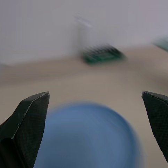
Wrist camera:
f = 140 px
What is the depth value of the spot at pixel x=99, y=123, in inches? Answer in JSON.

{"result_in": 10.9}

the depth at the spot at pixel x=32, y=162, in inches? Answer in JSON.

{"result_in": 2.7}

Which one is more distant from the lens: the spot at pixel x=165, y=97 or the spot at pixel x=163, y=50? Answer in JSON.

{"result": "spot at pixel x=163, y=50"}

